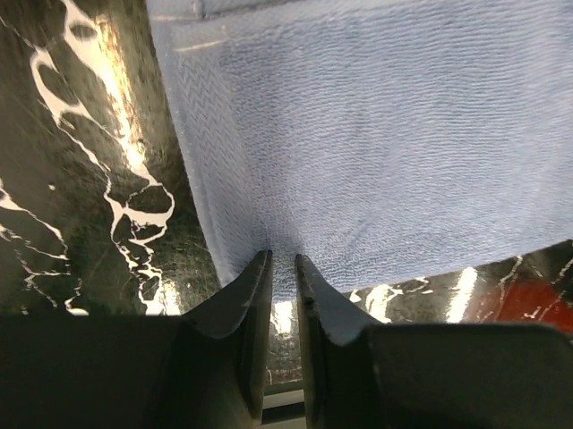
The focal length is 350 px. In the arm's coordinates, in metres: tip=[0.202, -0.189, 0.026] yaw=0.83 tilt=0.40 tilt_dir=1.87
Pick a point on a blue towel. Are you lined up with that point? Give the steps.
Blue towel: at (385, 138)
Going straight down, the gripper lands at: (278, 247)
Gap right in the picture ≈ 0.045 m
Gap up in the picture ≈ 0.049 m
Picture right, in the arm's axes = (cos(yaw), sin(yaw)) = (cos(0.83), sin(0.83)) = (0.675, 0.738)
Picture up, in the arm's axes = (-sin(yaw), cos(yaw)) = (-0.738, 0.675)
Move = gap right × picture right + gap up × picture up = 0.045 × (0.675, 0.738) + 0.049 × (-0.738, 0.675) = (-0.006, 0.066) m
Target = tip + move = (0.202, -0.189) + (-0.006, 0.066) = (0.196, -0.123) m
Distance to move = √((-0.006)² + 0.066²) = 0.066 m
Lined up (within 0.02 m)? 0.066 ≥ 0.02, so no
